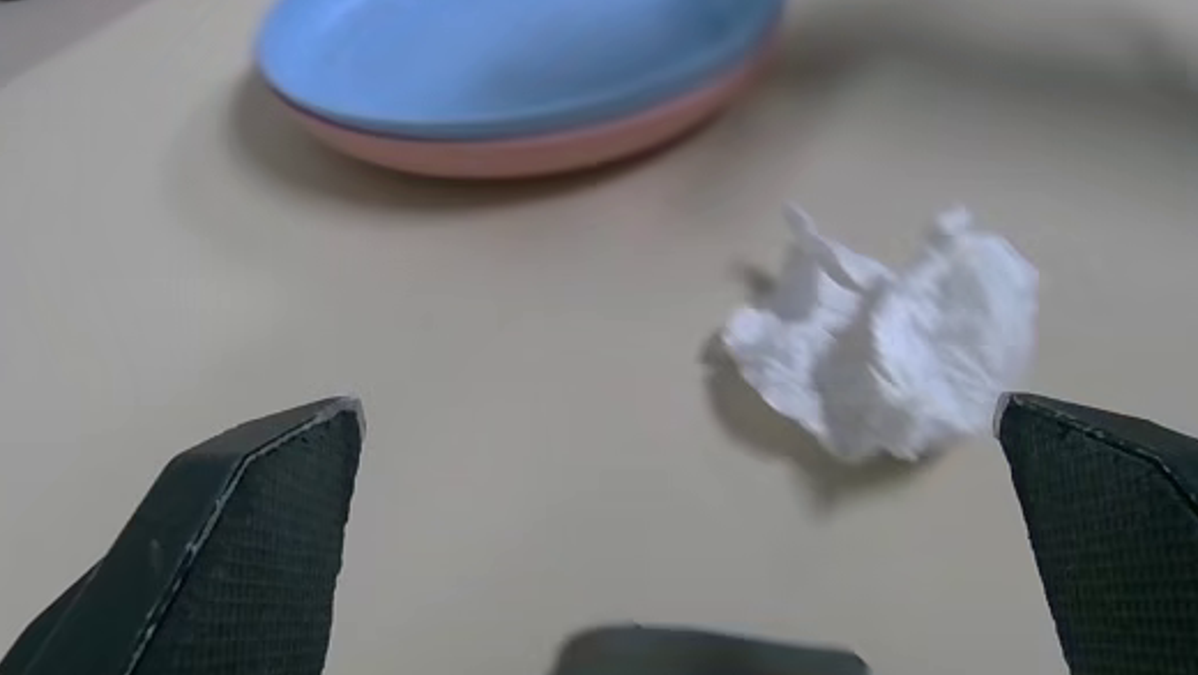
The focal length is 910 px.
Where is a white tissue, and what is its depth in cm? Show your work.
Position in the image: (890, 362)
Edges: (722, 333), (1033, 338)
Apparent size = sqrt((1033 - 722)**2 + (338 - 333)**2) = 311 px
Actual size ~ 7.0 cm
Distance from the camera = focal length * actual size / apparent size = 910 * 7.0 / 311 = 20.5 cm
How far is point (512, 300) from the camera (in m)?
0.250
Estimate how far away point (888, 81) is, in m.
0.313
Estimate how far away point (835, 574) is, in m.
0.180
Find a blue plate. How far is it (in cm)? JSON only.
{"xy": [533, 12], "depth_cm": 36.8}
